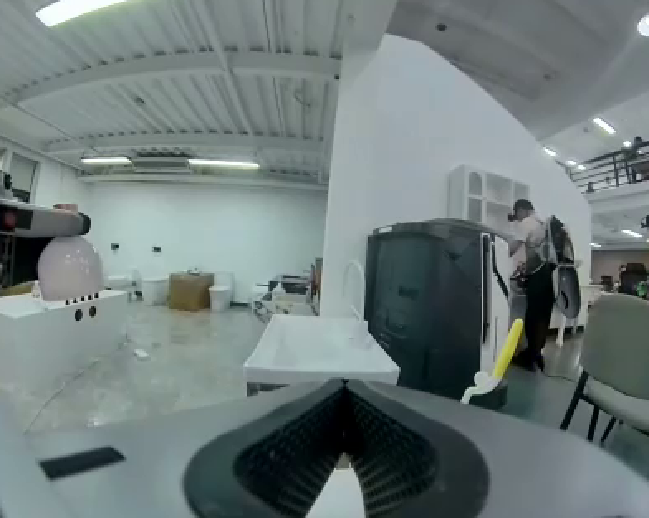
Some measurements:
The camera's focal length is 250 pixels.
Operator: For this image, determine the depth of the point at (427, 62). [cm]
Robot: Somewhere near 232.7 cm.
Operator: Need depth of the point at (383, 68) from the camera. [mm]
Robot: 2243 mm or so.
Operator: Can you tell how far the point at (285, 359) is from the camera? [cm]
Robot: I'd estimate 83.1 cm.
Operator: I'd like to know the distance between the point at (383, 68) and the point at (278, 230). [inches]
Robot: I get 130.3 in.
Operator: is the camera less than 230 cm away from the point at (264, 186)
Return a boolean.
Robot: false
